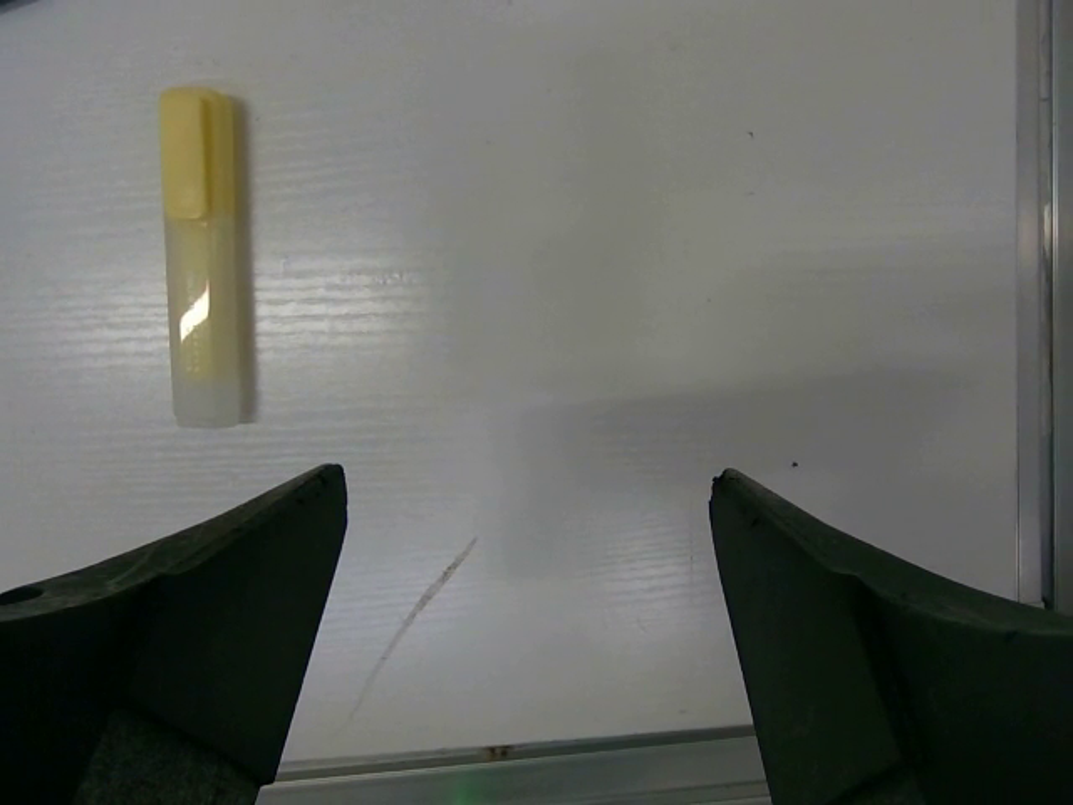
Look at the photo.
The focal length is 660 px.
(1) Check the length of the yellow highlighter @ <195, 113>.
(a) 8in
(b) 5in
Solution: (b)
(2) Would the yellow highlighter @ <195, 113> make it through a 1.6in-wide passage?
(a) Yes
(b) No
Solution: (a)
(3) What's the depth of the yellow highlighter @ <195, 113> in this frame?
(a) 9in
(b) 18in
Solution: (a)
